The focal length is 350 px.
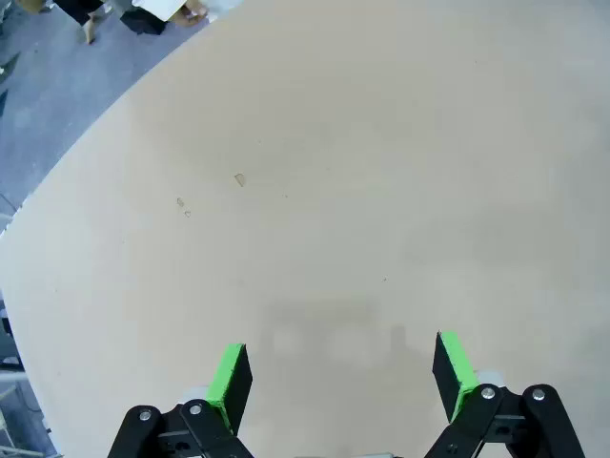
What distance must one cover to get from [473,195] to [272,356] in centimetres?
19.3

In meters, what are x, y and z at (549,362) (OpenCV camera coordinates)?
(0.185, 0.097, 0.199)

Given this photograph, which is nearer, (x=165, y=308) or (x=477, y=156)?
(x=477, y=156)

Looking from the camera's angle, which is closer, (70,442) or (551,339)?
(551,339)

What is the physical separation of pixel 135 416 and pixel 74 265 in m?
0.293

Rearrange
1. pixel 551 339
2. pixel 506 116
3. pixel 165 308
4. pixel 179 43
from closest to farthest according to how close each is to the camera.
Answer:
pixel 551 339
pixel 506 116
pixel 165 308
pixel 179 43

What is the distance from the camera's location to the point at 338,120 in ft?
0.877

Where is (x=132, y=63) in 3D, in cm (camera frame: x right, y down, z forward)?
(-90.2, -88.9, 150.2)

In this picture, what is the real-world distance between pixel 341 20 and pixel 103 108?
166.7cm

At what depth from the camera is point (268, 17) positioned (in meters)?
0.303

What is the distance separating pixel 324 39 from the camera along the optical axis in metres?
0.284

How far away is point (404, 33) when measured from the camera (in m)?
0.268

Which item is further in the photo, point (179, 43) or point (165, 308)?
point (179, 43)

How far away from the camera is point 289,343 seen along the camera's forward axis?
0.247 meters

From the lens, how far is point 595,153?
0.698 feet

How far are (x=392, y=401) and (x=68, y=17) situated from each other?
304.5 cm

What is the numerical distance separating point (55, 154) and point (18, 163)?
458mm

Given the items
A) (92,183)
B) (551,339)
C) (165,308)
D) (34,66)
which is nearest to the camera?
(551,339)

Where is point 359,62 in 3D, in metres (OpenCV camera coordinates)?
(0.049, -0.148, 0.272)

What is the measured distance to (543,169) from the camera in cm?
22.3

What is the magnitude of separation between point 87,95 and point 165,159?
178.2cm

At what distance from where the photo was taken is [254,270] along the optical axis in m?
0.263

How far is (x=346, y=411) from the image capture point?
229 millimetres
